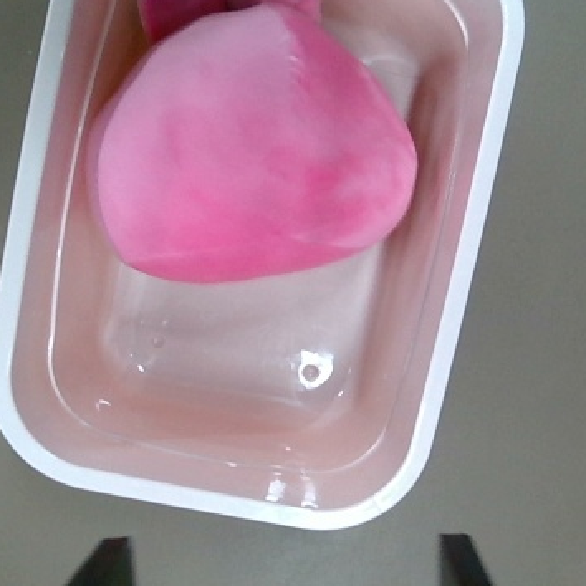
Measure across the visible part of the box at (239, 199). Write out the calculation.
Physical size ≈ 24.0 cm
Edge pixels: (20, 159), (477, 244)
Size in the image = √((477 - 20)² + (244 - 159)²) = 465 px
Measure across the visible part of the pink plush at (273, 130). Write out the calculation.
Physical size ≈ 17.3 cm
Edge pixels: (115, 97), (416, 161)
Size in the image = √((416 - 115)² + (161 - 97)²) = 308 px
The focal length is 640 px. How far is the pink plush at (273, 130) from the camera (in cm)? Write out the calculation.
Depth = focal length · physical size / size in the image = 640 · 17.3 / 308 = 35.9 cm
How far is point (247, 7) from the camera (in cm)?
39.0
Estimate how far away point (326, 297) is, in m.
0.464
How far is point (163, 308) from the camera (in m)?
0.453
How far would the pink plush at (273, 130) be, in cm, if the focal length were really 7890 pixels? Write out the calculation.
Depth = focal length · physical size / size in the image = 7890 · 17.3 / 308 = 443.2 cm
